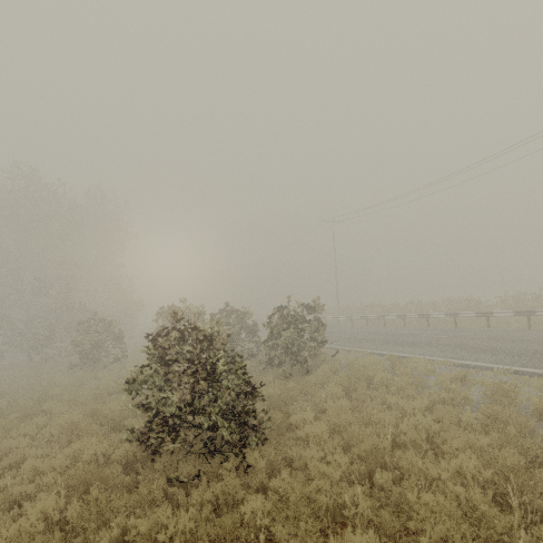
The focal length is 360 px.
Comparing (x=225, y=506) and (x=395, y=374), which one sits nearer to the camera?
(x=225, y=506)

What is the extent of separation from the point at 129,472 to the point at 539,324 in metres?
20.8

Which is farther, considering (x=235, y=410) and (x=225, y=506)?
(x=235, y=410)

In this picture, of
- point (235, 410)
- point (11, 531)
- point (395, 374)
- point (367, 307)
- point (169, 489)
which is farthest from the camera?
point (367, 307)

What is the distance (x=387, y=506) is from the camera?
191 inches

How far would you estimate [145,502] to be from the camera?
4.89m

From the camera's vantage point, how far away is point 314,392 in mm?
10152

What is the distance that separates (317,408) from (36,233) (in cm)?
3047

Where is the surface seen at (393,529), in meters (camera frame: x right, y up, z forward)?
(1.44, -3.07, 4.05)

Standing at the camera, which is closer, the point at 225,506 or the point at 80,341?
the point at 225,506

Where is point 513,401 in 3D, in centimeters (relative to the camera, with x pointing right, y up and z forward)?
(494, -270, 740)

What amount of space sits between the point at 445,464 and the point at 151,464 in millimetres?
5024

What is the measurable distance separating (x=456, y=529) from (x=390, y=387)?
7051mm

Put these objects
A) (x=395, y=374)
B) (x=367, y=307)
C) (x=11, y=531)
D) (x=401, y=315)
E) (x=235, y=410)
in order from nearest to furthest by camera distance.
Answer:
(x=11, y=531) → (x=235, y=410) → (x=395, y=374) → (x=401, y=315) → (x=367, y=307)

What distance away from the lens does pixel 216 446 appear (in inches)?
259

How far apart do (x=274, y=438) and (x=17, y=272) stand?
3080cm

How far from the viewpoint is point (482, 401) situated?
27.3ft

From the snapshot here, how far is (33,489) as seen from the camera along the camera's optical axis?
19.2ft

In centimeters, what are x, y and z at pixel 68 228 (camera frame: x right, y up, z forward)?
(-1736, 350, 2976)

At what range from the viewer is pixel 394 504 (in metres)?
4.79

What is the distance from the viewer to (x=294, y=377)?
39.8 feet

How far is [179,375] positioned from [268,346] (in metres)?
7.47

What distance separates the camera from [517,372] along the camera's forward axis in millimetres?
10113
